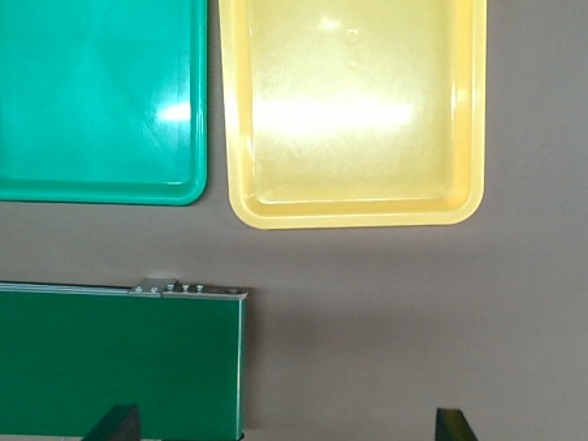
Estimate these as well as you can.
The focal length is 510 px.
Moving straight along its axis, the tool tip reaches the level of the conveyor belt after 13 inches.
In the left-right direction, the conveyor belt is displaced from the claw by 9 inches left.
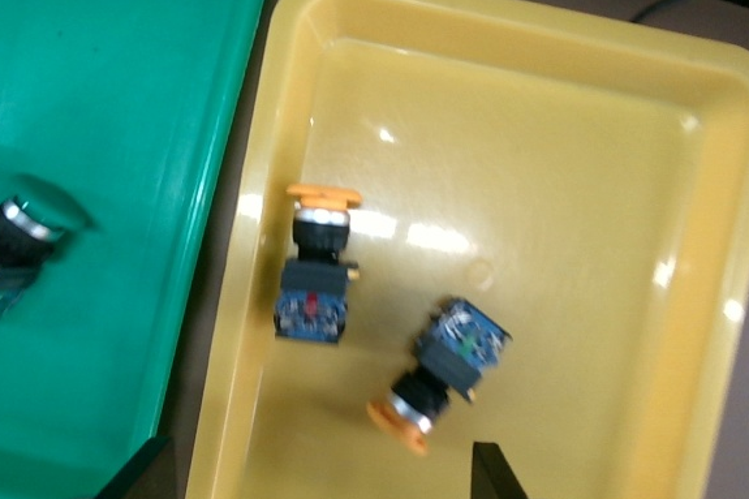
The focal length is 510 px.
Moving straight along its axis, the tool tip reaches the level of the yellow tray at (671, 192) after 5 inches.
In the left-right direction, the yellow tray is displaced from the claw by 7 inches right.
